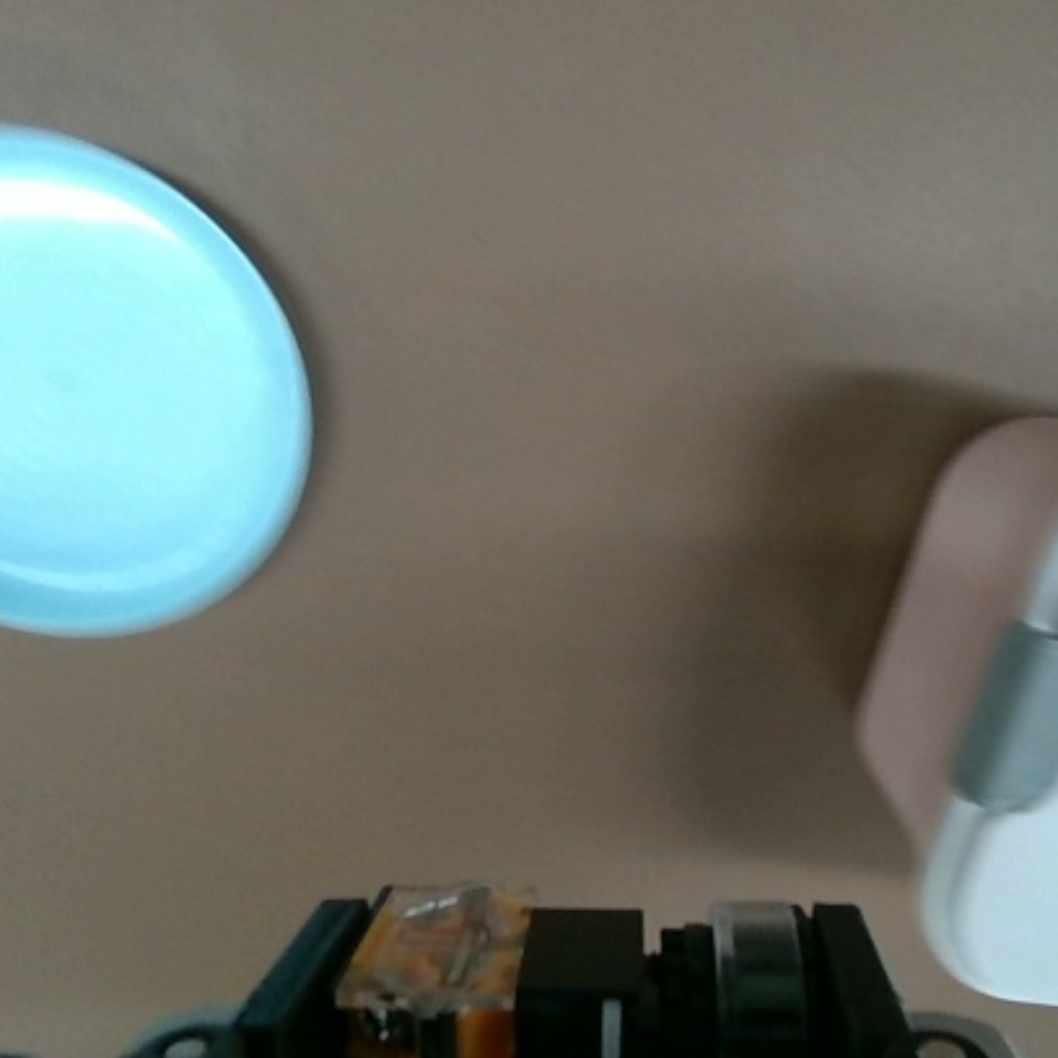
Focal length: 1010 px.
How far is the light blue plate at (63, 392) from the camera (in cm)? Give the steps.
Physical span ≈ 18.7 cm
Opposite edges: (62, 138), (62, 634)
Span in pixels = 634 − 138 = 496 px
Distance = focal length × physical span / span in pixels = 1010 × 18.7 / 496 = 38.1 cm
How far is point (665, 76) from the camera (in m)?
0.393
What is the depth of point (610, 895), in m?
0.521
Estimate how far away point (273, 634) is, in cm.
43.9
